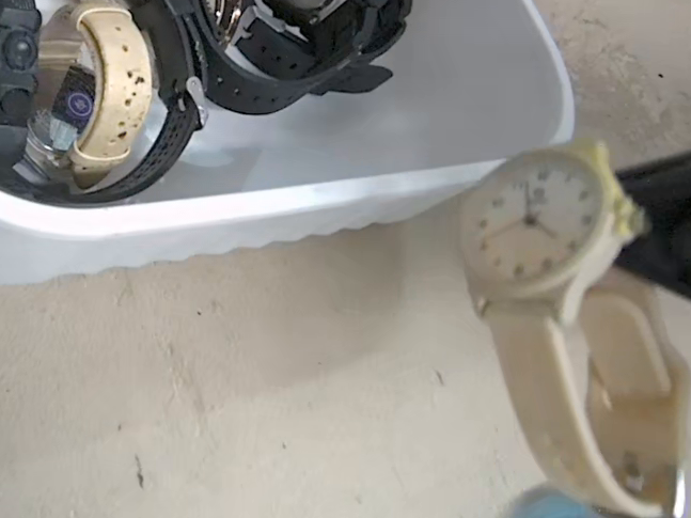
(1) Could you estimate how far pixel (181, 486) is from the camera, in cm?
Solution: 20.2
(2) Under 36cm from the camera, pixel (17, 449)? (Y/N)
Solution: Y.
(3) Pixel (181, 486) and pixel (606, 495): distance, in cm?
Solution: 10.1
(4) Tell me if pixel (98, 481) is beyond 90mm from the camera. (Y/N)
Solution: Y.
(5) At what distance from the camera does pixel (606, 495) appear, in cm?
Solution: 16.7
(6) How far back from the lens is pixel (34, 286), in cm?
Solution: 19.3
